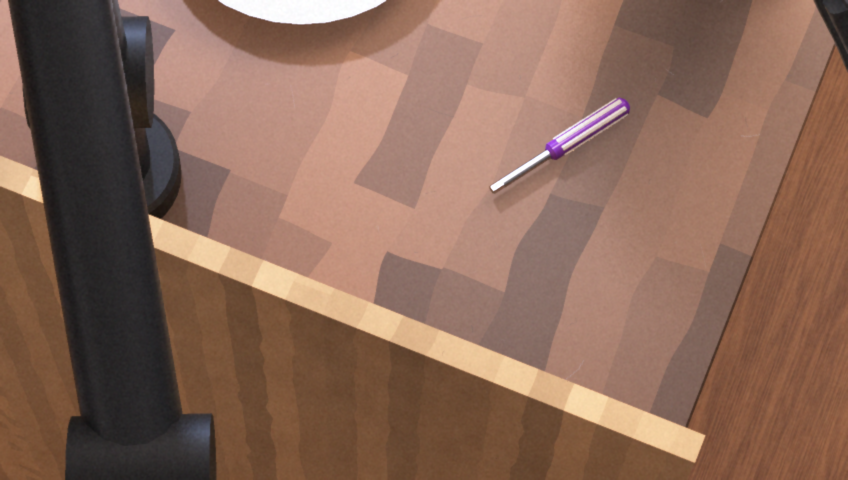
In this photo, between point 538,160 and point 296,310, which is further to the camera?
point 538,160

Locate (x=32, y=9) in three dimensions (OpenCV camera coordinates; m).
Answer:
(-0.232, -0.136, 1.460)

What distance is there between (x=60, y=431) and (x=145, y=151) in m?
0.469

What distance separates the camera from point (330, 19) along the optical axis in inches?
77.42

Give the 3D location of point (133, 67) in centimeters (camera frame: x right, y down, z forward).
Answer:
(-20.2, -12.0, 171.8)

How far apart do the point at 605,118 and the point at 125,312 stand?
0.592 metres

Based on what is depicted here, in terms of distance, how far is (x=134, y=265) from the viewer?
1.476 metres

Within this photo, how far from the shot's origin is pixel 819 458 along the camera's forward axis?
2.713 meters

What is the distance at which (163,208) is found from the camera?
1.911m

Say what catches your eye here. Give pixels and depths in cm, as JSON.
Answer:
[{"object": "screwdriver", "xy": [570, 139], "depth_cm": 194.2}]

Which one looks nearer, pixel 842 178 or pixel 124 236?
pixel 124 236

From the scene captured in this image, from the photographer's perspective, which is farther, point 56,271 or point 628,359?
point 628,359

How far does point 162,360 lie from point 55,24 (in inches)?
8.31

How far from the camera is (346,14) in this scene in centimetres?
196.8

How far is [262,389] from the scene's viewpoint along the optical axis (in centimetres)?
185.8

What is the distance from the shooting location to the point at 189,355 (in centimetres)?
185.4

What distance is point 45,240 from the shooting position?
1.734 m

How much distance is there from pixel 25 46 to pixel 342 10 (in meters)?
0.537
